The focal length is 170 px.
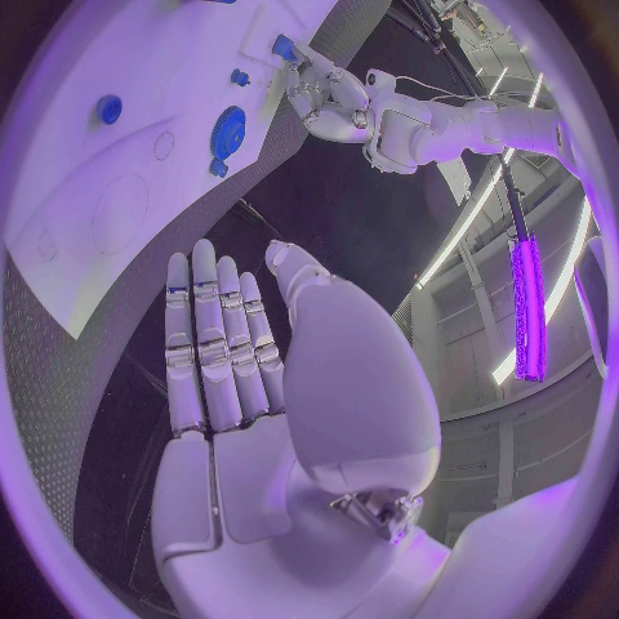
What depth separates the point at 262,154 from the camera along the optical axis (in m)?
0.316

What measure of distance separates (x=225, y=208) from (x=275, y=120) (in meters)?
0.178

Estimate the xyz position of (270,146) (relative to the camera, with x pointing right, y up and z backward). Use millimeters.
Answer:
(-74, 295, -326)

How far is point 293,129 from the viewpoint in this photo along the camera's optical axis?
15.02 inches

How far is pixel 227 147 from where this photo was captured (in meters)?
0.168

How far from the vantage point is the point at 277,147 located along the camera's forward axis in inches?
14.51

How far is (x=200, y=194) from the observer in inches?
7.91

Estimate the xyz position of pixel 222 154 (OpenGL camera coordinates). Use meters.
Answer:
(-0.102, 0.157, -0.174)

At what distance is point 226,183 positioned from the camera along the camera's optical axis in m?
0.259

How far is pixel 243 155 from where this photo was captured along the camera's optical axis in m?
0.247

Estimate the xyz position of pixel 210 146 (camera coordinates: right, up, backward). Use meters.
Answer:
(-0.112, 0.158, -0.158)

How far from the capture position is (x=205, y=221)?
0.268m

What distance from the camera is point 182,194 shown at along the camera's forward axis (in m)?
0.163
